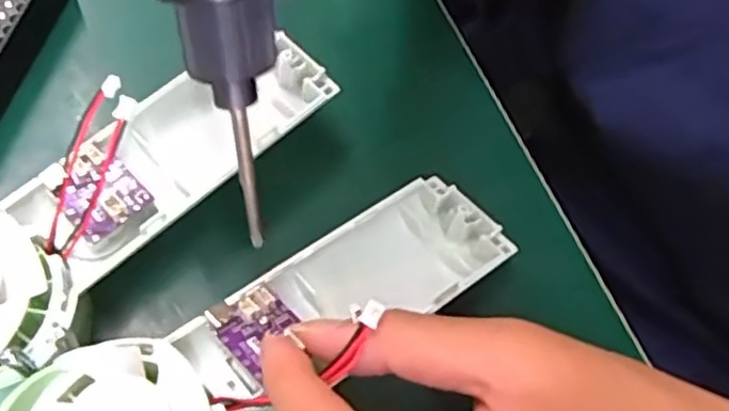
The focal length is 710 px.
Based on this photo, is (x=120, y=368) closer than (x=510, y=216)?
Yes

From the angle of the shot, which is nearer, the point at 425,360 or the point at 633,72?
the point at 425,360

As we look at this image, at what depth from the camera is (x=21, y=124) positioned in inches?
10.45

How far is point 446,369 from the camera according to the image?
197 mm

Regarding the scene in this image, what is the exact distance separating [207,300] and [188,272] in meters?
0.014

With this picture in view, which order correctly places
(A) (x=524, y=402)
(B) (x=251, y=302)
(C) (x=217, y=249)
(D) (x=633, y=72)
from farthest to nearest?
1. (D) (x=633, y=72)
2. (C) (x=217, y=249)
3. (B) (x=251, y=302)
4. (A) (x=524, y=402)

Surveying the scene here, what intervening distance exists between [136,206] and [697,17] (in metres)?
0.203

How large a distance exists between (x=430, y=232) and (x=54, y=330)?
0.135 meters

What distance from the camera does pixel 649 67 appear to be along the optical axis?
290 mm

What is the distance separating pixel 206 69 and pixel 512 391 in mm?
110

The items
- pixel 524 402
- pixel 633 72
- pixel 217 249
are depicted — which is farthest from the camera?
pixel 633 72

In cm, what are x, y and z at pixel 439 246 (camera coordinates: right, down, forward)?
(2.6, 1.5, 26.4)

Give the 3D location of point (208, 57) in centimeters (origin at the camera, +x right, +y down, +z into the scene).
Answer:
(-3.5, -3.3, 15.4)

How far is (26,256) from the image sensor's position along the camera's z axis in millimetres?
215

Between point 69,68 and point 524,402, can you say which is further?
point 69,68

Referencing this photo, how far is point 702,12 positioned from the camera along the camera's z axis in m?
0.265

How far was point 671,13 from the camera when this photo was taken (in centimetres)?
27.6

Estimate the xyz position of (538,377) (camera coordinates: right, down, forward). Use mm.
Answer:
(43, 44, 190)

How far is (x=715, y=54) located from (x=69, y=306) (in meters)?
0.231

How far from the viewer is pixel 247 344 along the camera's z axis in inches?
8.44

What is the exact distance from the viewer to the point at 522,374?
191 millimetres

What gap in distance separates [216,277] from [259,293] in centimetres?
3.5

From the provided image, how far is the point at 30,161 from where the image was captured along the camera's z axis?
10.32 inches
